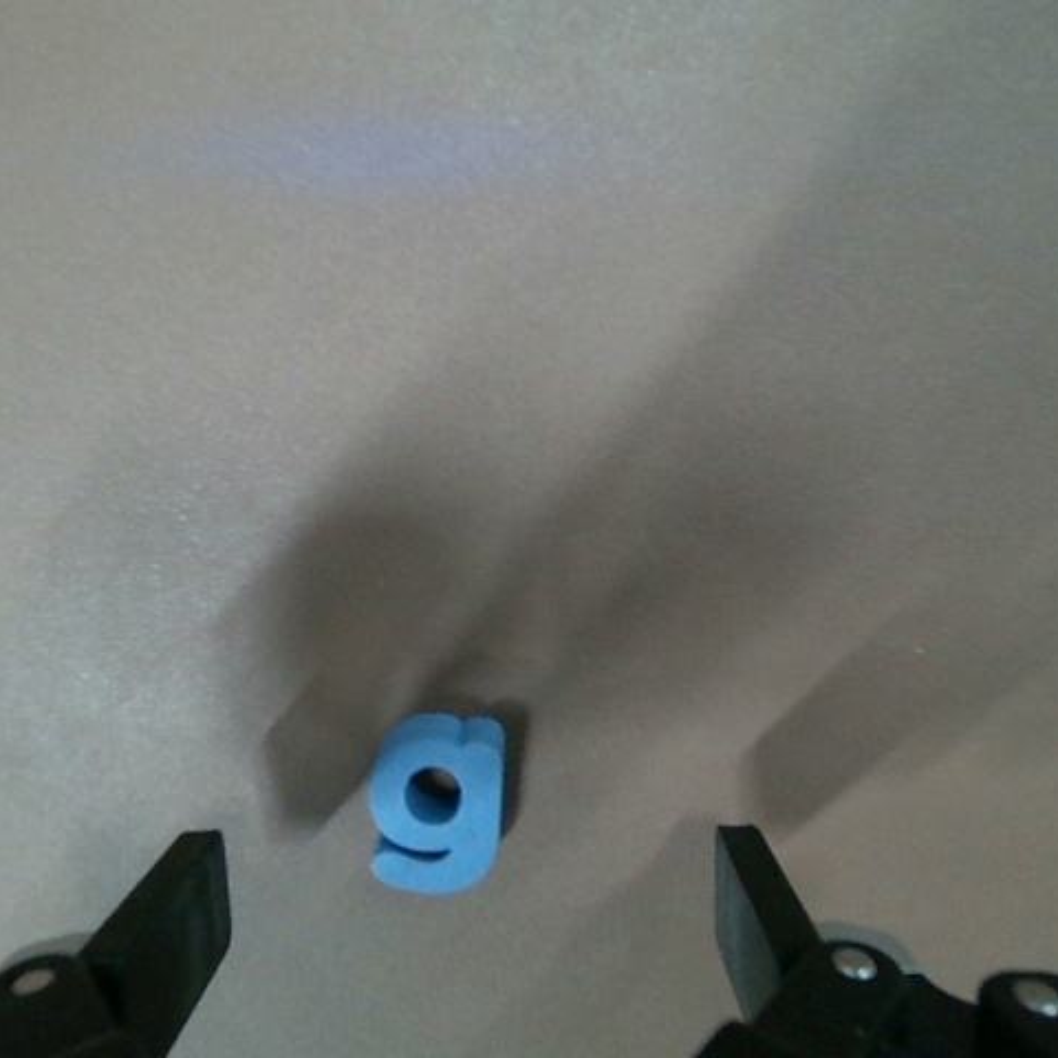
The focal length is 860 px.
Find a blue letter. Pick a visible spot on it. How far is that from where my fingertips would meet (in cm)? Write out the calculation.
Where the fingertips would meet: at (473, 843), depth: about 16.4 cm
Blue letter: at (439, 776), depth: about 15.8 cm
Forward = object depth - fingertip depth = 15.8 - 16.4 = -0.6 cm
Right of the fingertips: about -0.6 cm
Down from the fingertips: about -1.4 cm
Total distance = sqrt(forward^2 + right^2 + down^2) = sqrt((-0.6)^2 + (-0.6)^2 + (-1.4)^2) = 1.6 cm
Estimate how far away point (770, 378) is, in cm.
13.6
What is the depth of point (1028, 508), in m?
0.141
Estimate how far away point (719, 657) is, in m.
0.150
